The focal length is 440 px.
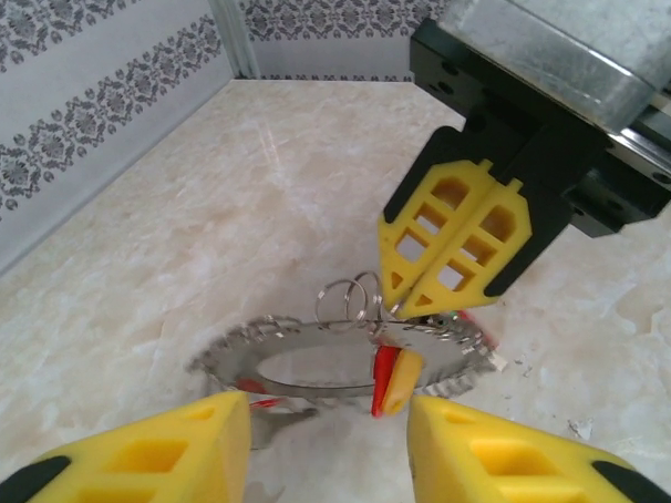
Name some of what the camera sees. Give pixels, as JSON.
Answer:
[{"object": "keyring", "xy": [358, 300]}]

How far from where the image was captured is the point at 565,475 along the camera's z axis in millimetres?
61

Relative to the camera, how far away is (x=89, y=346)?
0.400 m

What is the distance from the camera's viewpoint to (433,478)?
0.243ft

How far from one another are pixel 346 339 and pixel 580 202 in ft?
0.350

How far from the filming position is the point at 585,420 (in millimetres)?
278

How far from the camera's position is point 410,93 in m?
0.630

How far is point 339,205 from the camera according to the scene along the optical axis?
18.85 inches

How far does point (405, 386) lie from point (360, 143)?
16.32 inches

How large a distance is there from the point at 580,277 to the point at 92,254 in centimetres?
50.5

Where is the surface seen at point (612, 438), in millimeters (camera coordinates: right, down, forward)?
(171, 115, 268)

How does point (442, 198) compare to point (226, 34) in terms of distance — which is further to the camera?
point (226, 34)

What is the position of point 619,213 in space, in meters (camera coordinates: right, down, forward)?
(0.105, -0.014, 0.162)

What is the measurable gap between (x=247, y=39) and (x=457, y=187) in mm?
791

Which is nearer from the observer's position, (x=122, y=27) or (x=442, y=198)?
(x=442, y=198)

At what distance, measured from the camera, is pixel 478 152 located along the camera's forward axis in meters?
0.141

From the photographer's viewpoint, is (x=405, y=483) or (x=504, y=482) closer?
(x=504, y=482)

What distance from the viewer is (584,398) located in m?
0.288
